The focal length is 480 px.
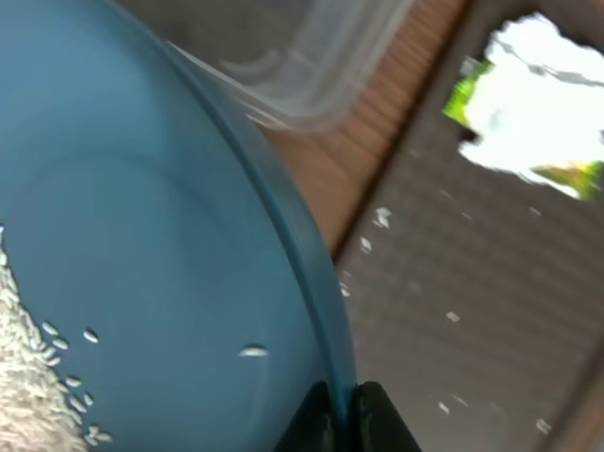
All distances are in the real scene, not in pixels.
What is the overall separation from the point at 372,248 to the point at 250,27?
6.32 inches

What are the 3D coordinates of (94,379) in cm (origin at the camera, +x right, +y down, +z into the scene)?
(-6.3, 4.7, 15.0)

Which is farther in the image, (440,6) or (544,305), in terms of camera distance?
(544,305)

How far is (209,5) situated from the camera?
0.265 metres

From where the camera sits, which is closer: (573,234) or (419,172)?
(419,172)

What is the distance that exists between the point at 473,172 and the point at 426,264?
7.5cm

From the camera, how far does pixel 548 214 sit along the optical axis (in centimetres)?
36.7

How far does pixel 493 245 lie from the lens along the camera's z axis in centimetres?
35.9

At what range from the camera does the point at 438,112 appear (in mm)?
317

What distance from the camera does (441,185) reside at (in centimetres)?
33.3

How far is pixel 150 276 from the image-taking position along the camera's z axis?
0.136m

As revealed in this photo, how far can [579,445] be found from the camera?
45.8 cm

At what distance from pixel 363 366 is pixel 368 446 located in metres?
0.300

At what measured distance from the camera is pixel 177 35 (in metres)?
0.265

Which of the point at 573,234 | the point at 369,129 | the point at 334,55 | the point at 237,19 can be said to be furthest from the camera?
the point at 573,234

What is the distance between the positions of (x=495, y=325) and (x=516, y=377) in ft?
0.211

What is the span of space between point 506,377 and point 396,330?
129mm

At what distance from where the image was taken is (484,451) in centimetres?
41.6

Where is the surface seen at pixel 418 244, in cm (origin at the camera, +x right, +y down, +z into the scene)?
(8.4, 1.3, 34.0)

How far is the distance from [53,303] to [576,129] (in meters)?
0.335

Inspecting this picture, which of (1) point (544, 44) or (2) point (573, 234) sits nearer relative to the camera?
(1) point (544, 44)

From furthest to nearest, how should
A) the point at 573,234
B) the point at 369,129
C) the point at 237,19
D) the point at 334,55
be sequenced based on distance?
1. the point at 573,234
2. the point at 369,129
3. the point at 334,55
4. the point at 237,19

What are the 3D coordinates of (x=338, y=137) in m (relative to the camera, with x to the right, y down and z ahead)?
(0.024, -0.057, 0.308)
